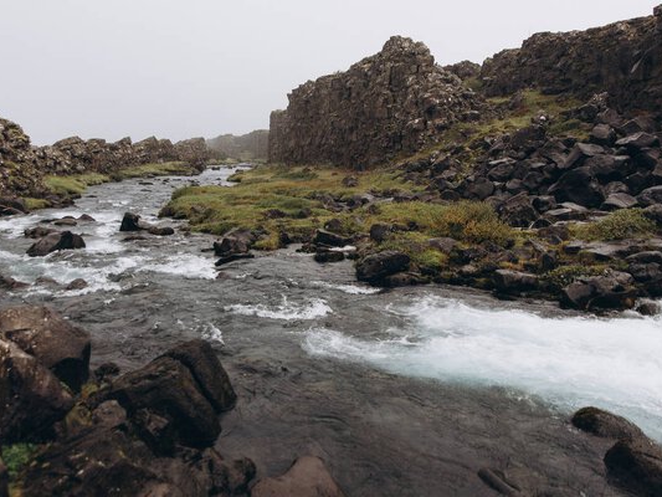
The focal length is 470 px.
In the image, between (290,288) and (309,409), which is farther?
(290,288)

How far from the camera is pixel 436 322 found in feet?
68.2

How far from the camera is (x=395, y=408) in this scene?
14.0 m

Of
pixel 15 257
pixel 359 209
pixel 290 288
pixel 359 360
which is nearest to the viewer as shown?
pixel 359 360

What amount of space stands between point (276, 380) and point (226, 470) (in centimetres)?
496

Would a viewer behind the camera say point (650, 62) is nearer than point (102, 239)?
No

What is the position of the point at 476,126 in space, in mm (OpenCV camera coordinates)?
(21082, -17753, 68133)

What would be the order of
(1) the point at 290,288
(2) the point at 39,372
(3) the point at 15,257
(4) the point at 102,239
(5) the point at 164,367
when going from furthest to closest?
(4) the point at 102,239
(3) the point at 15,257
(1) the point at 290,288
(5) the point at 164,367
(2) the point at 39,372

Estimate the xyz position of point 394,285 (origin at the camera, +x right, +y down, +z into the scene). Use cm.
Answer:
(358, 207, 2650)

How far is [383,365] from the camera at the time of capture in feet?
54.7

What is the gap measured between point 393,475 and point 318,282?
54.3ft

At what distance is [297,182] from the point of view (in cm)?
7613

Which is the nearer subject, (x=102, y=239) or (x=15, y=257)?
(x=15, y=257)

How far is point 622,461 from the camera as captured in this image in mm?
11217

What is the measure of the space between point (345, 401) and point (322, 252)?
761 inches

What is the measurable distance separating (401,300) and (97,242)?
25.4m

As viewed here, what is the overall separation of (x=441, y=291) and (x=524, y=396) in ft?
35.5

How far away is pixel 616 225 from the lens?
29.3 m

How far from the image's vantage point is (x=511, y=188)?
41600 mm

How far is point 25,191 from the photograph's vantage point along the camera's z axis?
5904cm

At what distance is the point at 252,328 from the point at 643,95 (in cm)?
4886

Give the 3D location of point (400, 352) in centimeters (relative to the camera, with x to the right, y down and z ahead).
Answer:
(265, 395, 1783)

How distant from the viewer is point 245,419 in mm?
13183
